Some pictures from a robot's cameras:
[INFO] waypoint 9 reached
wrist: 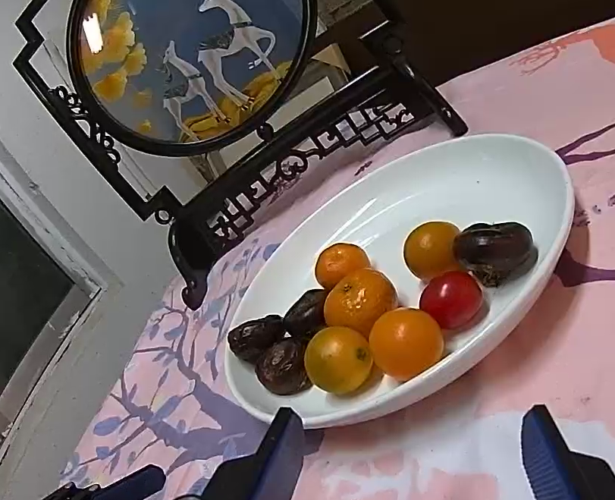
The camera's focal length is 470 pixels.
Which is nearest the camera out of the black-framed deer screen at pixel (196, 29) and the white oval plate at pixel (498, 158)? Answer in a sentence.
Checking the black-framed deer screen at pixel (196, 29) against the white oval plate at pixel (498, 158), the one with less depth is the white oval plate.

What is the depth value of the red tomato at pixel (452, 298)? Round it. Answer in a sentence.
The camera is separated from the red tomato at pixel (452, 298) by 22 cm.

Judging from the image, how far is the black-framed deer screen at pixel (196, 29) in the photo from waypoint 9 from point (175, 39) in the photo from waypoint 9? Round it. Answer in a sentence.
distance from the black-framed deer screen at pixel (196, 29) in the photo from waypoint 9 to point (175, 39) in the photo from waypoint 9 is roughly 3 cm

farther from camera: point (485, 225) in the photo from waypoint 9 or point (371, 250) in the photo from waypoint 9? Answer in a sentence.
As for point (485, 225) in the photo from waypoint 9 and point (371, 250) in the photo from waypoint 9, the farther away is point (371, 250) in the photo from waypoint 9.

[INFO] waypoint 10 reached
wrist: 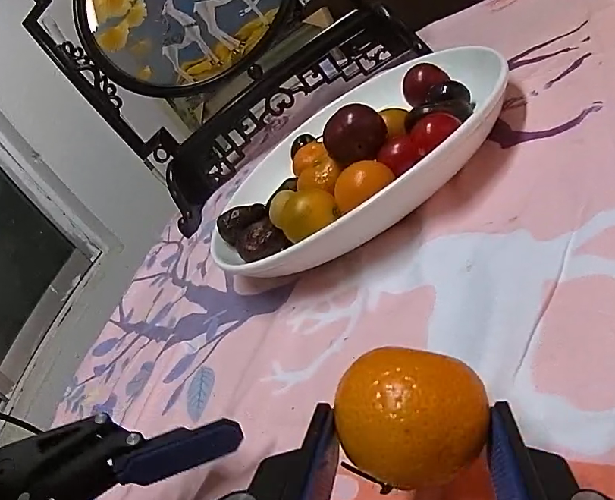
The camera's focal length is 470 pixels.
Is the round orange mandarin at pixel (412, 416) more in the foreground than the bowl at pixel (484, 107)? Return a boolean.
True

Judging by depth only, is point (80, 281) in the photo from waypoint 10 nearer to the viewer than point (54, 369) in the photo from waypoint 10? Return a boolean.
False

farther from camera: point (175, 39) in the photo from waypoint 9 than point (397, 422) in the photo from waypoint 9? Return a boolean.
True

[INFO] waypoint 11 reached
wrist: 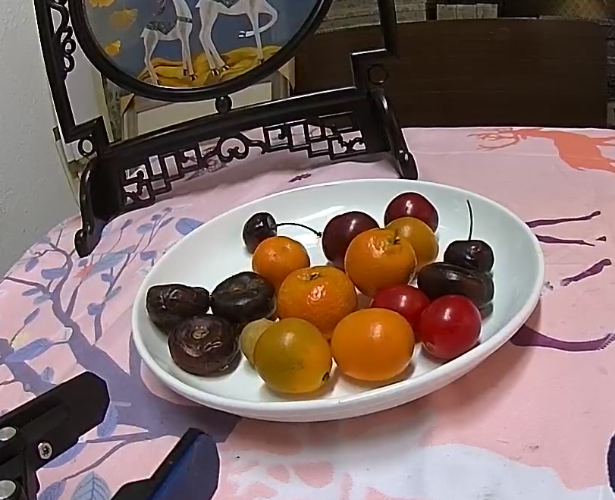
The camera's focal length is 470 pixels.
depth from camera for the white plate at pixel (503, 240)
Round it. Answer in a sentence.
The distance from the camera to the white plate at pixel (503, 240) is 29 cm.

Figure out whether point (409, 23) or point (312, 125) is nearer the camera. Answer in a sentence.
In the depth comparison of point (312, 125) and point (409, 23), the closer one is point (312, 125).

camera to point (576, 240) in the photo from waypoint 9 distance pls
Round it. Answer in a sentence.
The distance between the camera and point (576, 240) in the photo from waypoint 9 comes out to 23 cm.

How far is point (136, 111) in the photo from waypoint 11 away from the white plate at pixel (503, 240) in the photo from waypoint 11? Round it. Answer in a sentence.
The Euclidean distance from point (136, 111) in the photo from waypoint 11 to the white plate at pixel (503, 240) in the photo from waypoint 11 measures 146 cm.

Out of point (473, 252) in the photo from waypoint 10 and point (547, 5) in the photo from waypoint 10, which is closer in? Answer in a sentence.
When point (473, 252) in the photo from waypoint 10 and point (547, 5) in the photo from waypoint 10 are compared by distance to the camera, the closer is point (473, 252) in the photo from waypoint 10.

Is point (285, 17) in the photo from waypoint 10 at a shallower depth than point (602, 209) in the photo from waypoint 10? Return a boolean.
False

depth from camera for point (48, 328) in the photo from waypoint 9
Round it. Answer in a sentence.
Along the camera's viewing axis, point (48, 328) in the photo from waypoint 9 is 132 cm out.

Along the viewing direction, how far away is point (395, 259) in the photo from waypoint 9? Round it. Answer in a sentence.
Looking through the camera, point (395, 259) in the photo from waypoint 9 is about 33 cm away.

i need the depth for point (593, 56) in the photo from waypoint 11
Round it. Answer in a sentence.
Point (593, 56) in the photo from waypoint 11 is at a depth of 91 cm.

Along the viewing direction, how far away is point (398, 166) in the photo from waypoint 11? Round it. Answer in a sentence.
The range from the camera to point (398, 166) in the photo from waypoint 11 is 50 cm.

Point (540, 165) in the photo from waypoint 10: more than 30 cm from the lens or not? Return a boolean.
False

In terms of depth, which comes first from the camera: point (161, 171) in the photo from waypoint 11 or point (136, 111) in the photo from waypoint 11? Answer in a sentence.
Of point (161, 171) in the photo from waypoint 11 and point (136, 111) in the photo from waypoint 11, the camera is closer to point (161, 171) in the photo from waypoint 11.

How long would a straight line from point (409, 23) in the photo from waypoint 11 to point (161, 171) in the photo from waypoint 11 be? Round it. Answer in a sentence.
As the crow flies, point (409, 23) in the photo from waypoint 11 to point (161, 171) in the photo from waypoint 11 is 85 cm.

